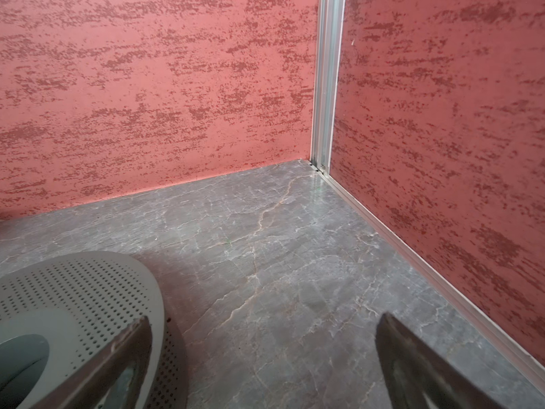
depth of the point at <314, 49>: 42.7 cm.
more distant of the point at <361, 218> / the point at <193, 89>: The point at <193, 89>.
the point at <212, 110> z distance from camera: 41.8 cm.
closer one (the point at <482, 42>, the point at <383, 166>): The point at <482, 42>.
